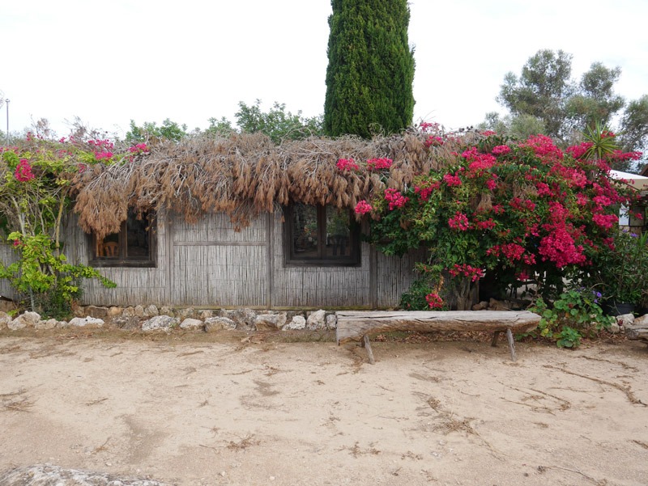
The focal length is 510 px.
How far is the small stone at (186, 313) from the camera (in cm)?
811.7
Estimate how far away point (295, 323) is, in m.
7.531
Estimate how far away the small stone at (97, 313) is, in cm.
829.7
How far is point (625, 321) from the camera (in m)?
6.914
